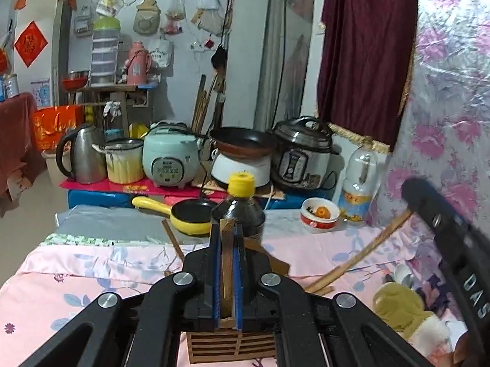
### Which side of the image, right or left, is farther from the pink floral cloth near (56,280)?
right

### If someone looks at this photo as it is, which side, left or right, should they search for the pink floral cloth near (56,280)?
left

